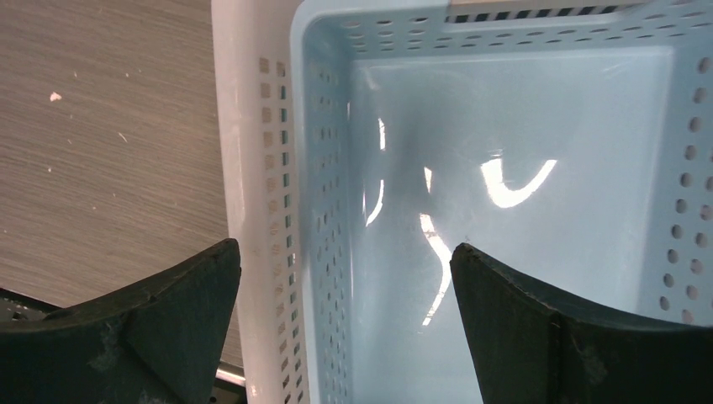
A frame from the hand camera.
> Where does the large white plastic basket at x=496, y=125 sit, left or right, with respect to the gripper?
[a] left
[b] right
b
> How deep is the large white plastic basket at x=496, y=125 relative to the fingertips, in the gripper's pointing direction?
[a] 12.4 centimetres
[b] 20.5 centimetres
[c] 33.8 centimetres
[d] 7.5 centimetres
a
